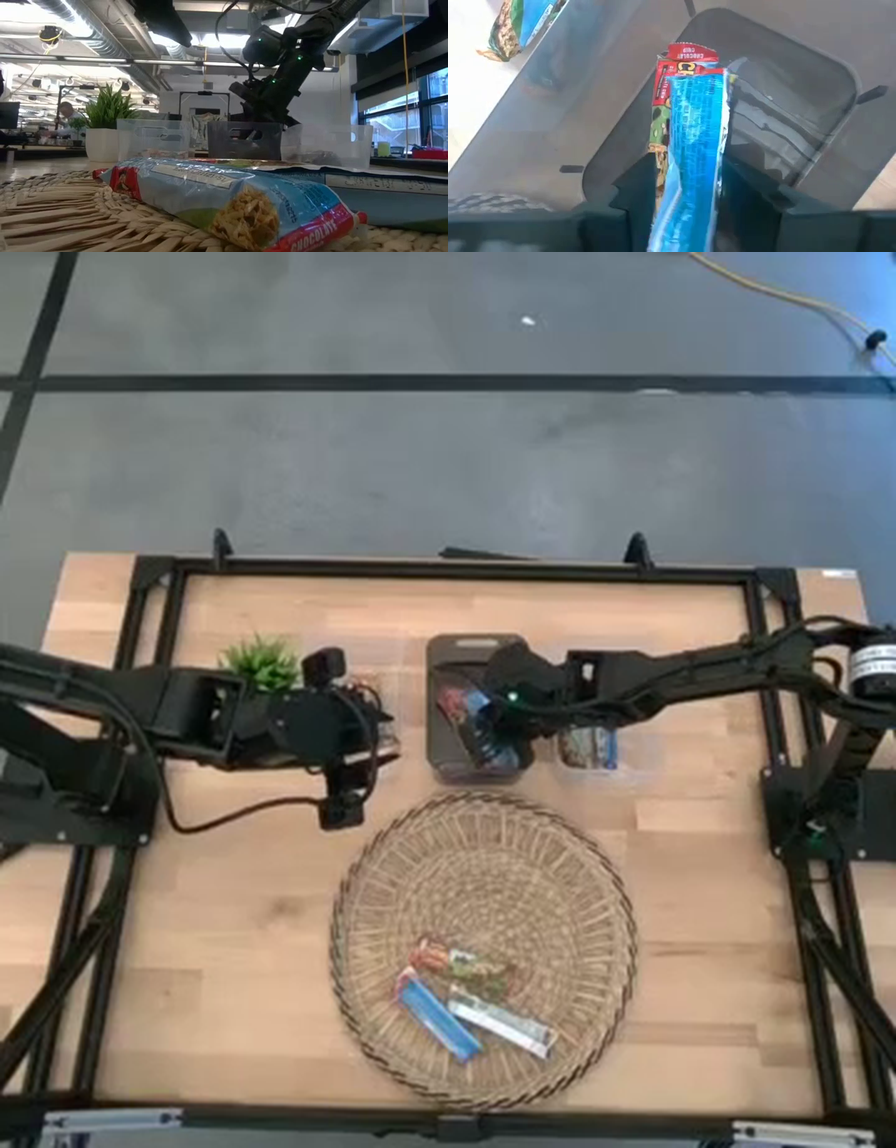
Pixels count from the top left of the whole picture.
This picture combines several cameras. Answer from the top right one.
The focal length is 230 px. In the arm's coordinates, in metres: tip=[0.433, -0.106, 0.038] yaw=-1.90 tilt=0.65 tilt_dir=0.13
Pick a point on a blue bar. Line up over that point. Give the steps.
Blue bar: at (689, 133)
Going straight down, the gripper lands at: (693, 165)
Offset right in the picture ~ 0.000 m
Offset up in the picture ~ 0.015 m
Picture right, in the arm's axes = (cos(yaw), sin(yaw)) = (cos(-1.90), sin(-1.90)) = (-0.323, -0.946)
Picture up, in the arm's axes = (-sin(yaw), cos(yaw)) = (0.946, -0.323)
Move = offset right * picture right + offset up * picture up = 0.000 * (-0.323, -0.946) + 0.015 * (0.946, -0.323) = (0.014, -0.005) m
New position = tip + move = (0.433, -0.106) + (0.014, -0.005) = (0.447, -0.111) m
Length of the move = sqrt(0.014**2 + (-0.005)**2) = 0.015 m
Lined up to begin with (within 0.02 m)? 0.015 < 0.02, so yes
